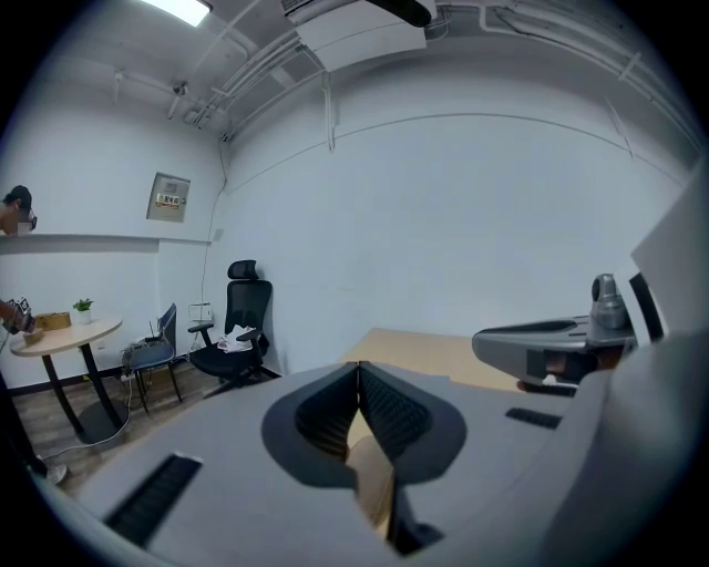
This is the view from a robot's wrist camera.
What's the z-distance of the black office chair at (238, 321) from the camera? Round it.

51 inches.

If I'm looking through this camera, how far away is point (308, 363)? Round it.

48 inches.

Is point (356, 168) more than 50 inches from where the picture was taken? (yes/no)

No.

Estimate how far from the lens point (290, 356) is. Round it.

51 inches.

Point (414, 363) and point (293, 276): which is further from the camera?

Point (293, 276).

